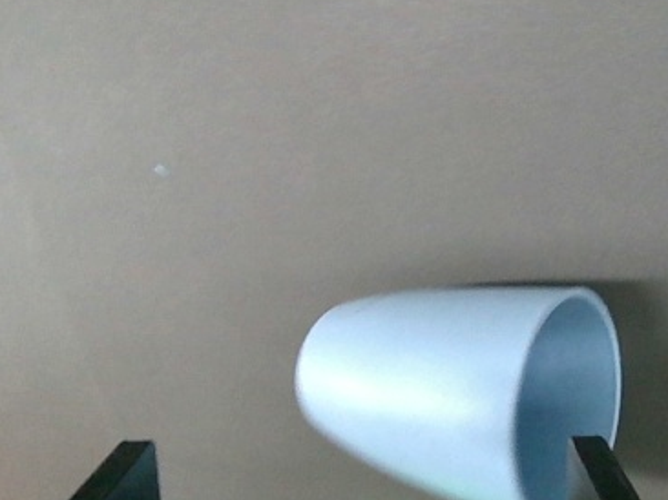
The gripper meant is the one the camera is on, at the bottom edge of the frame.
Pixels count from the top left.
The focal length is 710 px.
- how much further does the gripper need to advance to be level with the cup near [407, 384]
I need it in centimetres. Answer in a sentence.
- The gripper's remaining advance to be level with the cup near [407, 384] is 6.5 cm.
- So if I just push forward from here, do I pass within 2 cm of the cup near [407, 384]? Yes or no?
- yes
